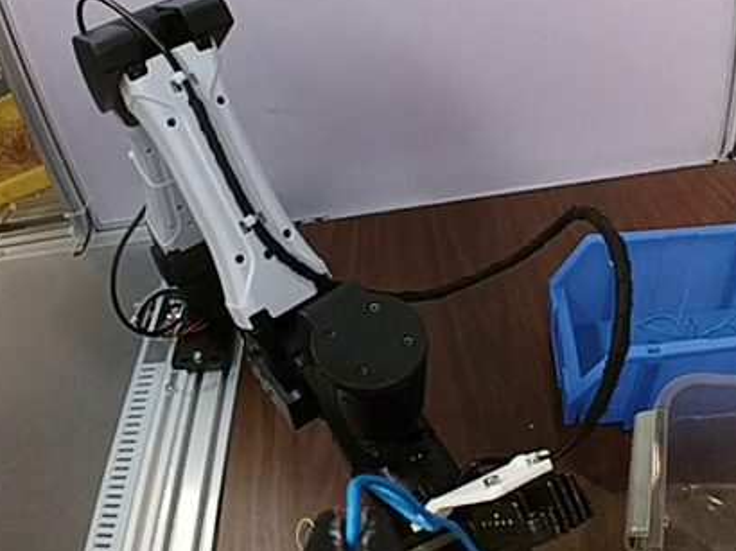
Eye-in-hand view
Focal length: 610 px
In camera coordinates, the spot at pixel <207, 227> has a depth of 14.0 inches.
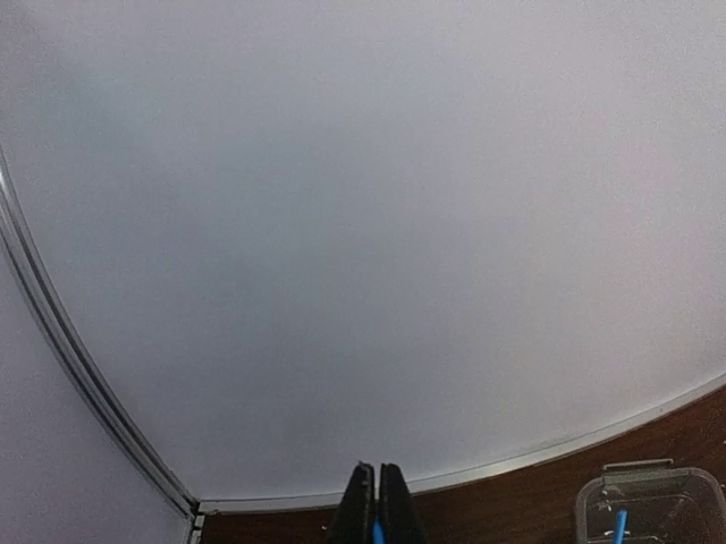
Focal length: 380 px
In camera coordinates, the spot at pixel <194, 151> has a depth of 12.1 inches.
